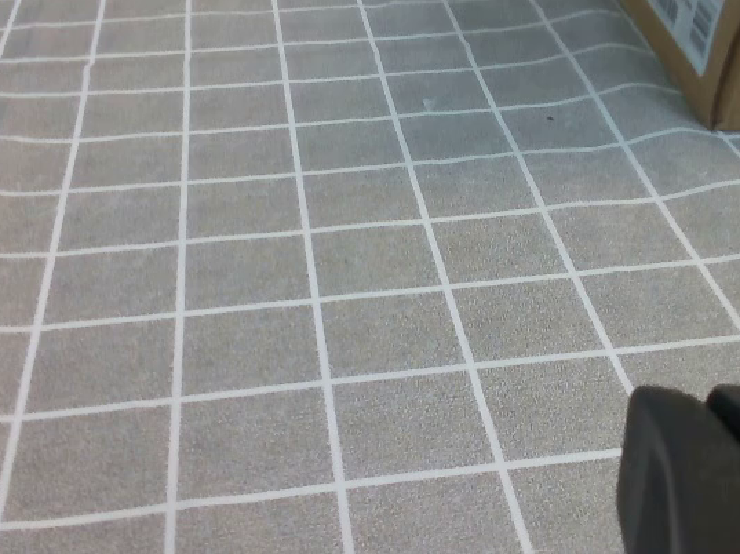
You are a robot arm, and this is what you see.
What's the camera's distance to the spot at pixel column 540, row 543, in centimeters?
22.9 cm
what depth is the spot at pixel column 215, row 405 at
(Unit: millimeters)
264 mm
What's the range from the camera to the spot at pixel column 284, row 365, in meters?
0.276 m
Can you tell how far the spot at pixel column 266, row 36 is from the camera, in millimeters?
441 mm
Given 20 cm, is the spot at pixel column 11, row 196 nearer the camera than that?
no
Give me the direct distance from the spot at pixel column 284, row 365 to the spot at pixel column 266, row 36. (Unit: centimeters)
22.8 cm
